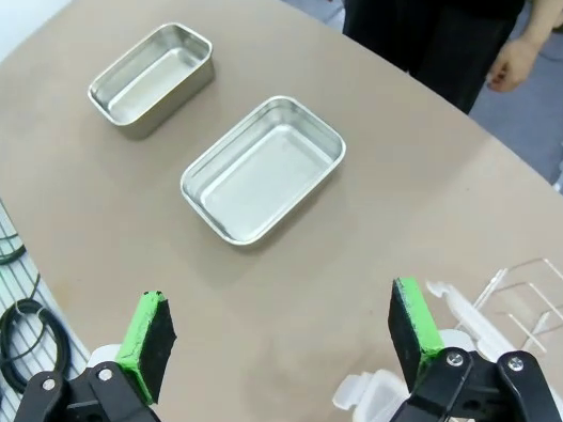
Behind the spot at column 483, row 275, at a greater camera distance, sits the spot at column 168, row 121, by 121 millimetres.
